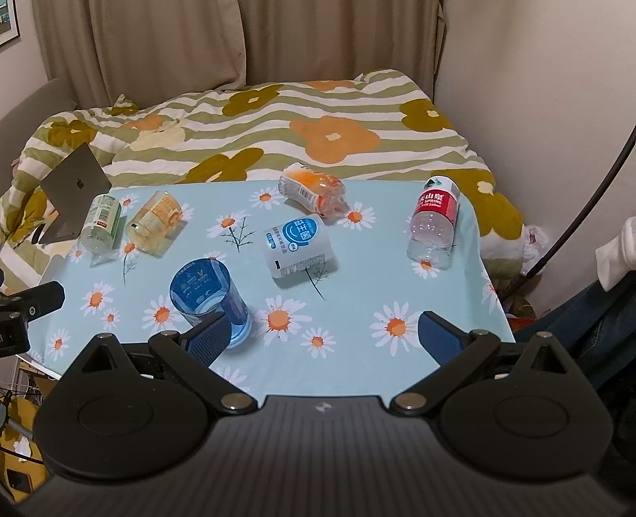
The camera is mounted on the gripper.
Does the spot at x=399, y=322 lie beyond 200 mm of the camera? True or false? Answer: true
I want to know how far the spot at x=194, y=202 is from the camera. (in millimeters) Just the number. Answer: 469
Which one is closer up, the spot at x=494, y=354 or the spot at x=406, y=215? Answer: spot at x=494, y=354
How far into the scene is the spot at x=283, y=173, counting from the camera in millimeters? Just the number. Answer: 423
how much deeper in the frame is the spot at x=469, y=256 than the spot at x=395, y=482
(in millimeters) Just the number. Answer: 326
